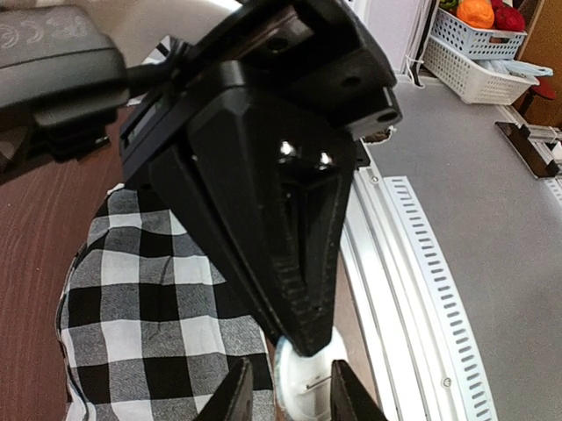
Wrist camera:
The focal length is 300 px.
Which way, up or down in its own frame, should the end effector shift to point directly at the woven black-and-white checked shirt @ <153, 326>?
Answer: down
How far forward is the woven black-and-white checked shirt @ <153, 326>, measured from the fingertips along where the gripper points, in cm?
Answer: 11.6 centimeters
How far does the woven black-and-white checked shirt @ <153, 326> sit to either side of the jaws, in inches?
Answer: left 5.0 inches
